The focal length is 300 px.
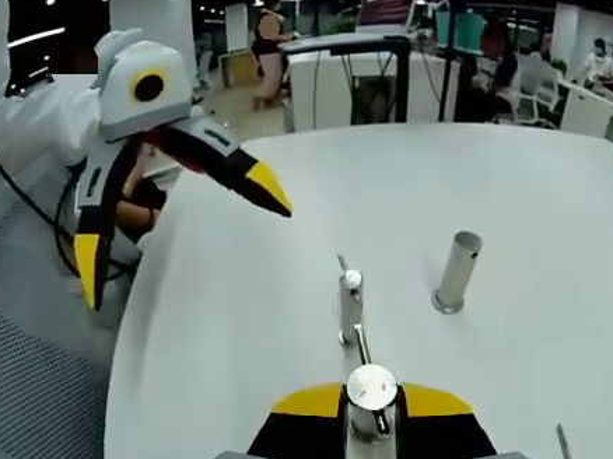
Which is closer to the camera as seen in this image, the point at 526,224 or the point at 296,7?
the point at 526,224

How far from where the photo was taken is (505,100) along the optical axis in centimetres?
169.0

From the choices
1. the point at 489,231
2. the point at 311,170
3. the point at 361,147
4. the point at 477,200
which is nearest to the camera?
the point at 489,231

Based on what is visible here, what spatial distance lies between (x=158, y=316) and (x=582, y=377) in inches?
13.69

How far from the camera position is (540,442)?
0.106 m

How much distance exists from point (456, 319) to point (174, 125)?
0.270m

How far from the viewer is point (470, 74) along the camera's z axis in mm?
1785

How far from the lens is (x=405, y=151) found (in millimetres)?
429

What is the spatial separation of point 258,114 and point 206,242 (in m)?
3.405

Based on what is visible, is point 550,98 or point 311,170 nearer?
point 311,170

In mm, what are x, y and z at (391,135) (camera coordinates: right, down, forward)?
(141, -166, 488)

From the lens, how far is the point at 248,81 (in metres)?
4.749

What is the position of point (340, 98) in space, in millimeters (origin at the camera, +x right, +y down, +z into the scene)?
(199, -871, 1853)

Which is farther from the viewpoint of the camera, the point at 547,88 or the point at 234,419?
the point at 547,88

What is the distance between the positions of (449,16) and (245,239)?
177.8cm

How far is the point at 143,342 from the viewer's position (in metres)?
0.211

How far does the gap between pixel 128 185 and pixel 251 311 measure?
706 mm

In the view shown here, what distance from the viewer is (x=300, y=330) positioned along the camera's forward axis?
0.682 feet

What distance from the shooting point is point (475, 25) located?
1.233 meters

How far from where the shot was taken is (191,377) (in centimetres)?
18.5

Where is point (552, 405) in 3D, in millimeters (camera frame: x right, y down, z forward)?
(159, 116, 123)

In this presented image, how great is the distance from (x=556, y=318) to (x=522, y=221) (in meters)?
0.138

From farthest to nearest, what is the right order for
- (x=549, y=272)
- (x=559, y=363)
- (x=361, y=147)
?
(x=361, y=147)
(x=549, y=272)
(x=559, y=363)
